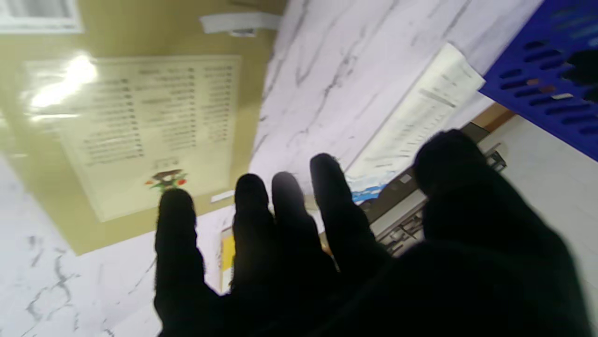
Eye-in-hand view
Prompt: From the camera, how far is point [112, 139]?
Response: approximately 151 millimeters

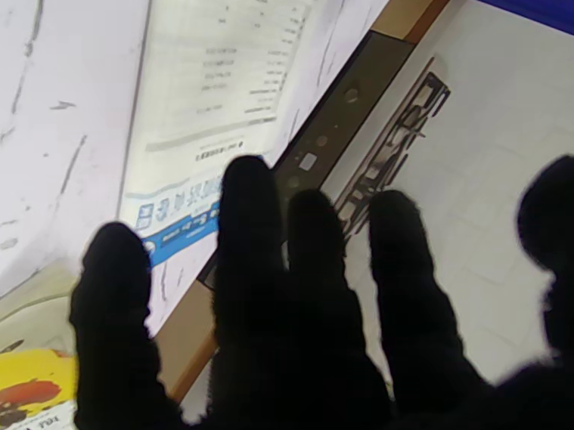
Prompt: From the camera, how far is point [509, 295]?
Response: approximately 545 millimeters

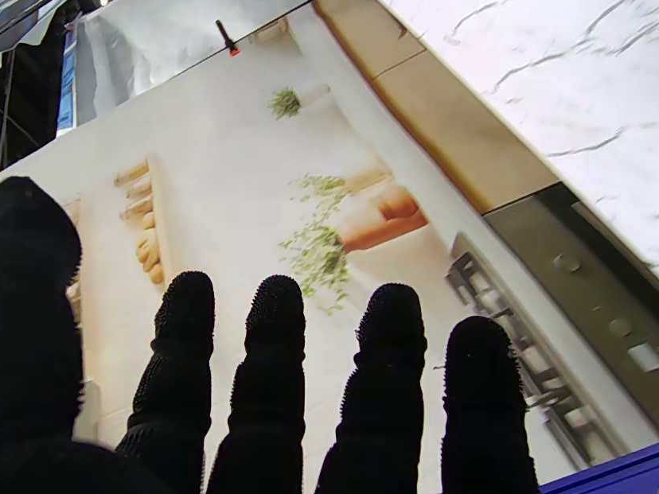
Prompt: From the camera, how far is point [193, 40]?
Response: approximately 2094 millimeters

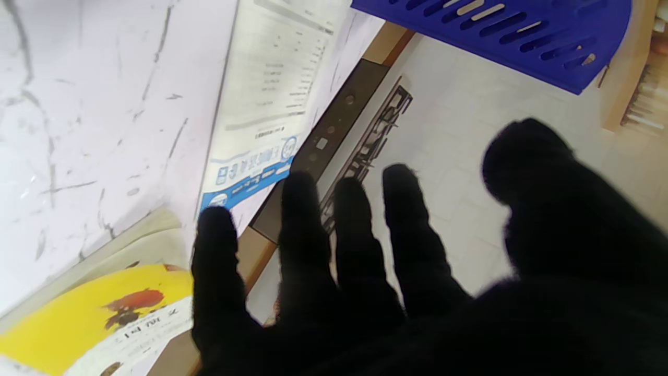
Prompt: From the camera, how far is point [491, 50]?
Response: approximately 276 millimeters

